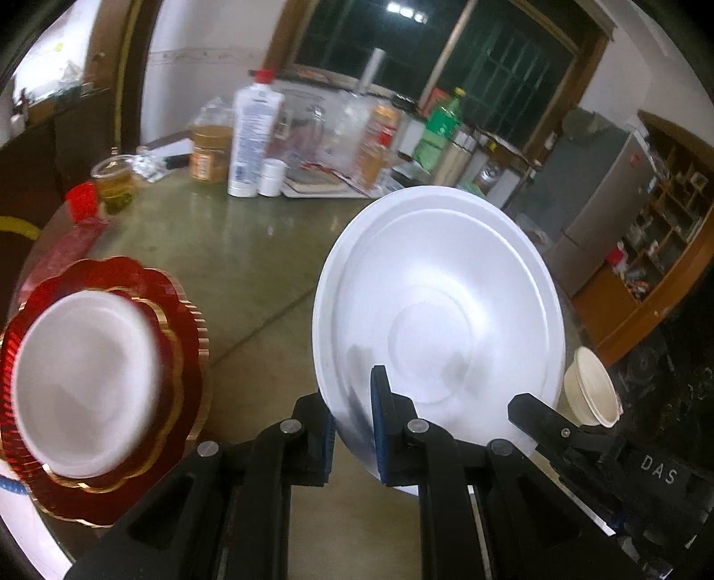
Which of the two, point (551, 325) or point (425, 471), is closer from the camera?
point (425, 471)

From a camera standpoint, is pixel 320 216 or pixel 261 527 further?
pixel 320 216

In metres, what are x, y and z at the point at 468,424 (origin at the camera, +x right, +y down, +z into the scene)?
(0.067, 0.072, 0.140)

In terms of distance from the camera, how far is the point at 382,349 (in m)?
0.147

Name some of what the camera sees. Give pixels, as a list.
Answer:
- glass [303, 138]
- white plate [80, 384]

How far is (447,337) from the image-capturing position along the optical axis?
0.543 ft

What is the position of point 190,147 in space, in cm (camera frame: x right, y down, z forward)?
(-35.5, -33.5, 44.9)

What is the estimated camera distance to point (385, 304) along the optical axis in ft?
0.485

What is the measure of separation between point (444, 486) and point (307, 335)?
237mm

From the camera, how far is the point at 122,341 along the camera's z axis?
13.0cm

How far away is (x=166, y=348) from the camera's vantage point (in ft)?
0.502

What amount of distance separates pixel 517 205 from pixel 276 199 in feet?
6.020

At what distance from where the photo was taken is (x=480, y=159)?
1.359 meters

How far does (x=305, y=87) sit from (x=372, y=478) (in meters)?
1.643

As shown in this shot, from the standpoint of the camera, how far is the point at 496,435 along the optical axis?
0.417ft

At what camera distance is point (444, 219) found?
142 millimetres

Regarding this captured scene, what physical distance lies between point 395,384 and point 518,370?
8.0cm

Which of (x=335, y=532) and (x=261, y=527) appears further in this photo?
(x=335, y=532)
